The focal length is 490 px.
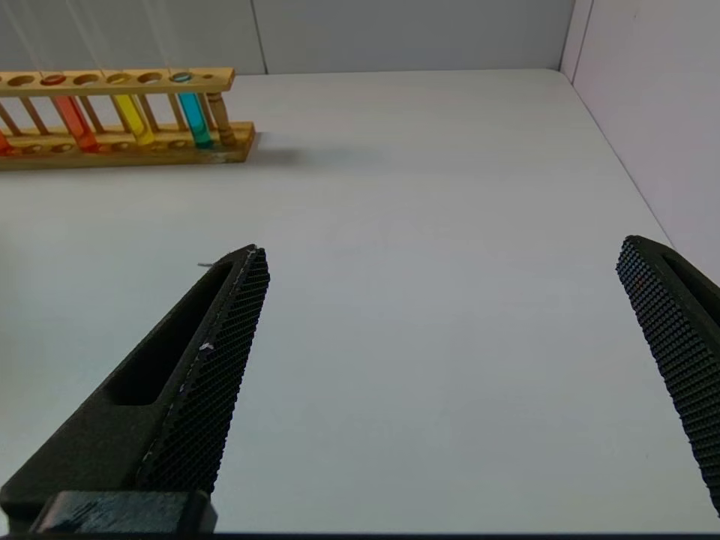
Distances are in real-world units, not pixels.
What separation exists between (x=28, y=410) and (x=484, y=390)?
262 mm

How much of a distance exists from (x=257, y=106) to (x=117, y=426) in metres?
0.650

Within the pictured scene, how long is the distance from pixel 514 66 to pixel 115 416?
78.6 cm

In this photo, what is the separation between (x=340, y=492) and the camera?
0.253 m

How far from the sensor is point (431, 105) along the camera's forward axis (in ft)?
2.133

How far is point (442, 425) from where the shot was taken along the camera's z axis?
0.287m

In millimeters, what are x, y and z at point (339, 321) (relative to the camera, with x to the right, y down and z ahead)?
(-14, 37, 358)

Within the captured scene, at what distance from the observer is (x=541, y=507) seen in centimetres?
24.8

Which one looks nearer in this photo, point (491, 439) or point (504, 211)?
point (491, 439)

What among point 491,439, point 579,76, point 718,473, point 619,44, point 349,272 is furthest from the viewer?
point 579,76

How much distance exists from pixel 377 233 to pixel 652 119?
0.297m

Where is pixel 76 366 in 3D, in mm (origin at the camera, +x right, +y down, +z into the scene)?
(-173, 59, 315)

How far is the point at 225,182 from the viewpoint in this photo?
519mm

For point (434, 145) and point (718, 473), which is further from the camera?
point (434, 145)

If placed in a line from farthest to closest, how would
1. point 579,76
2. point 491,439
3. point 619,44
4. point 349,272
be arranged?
point 579,76 → point 619,44 → point 349,272 → point 491,439

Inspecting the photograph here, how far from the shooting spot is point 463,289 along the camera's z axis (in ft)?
1.247

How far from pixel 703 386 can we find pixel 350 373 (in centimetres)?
24.9

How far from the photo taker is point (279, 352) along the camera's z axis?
0.334 m

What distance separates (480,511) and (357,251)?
23.4 cm

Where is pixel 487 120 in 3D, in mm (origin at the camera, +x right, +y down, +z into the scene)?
(163, -190, 610)

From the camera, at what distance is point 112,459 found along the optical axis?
0.064 metres

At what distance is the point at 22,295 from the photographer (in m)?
0.372

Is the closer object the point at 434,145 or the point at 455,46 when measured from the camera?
the point at 434,145
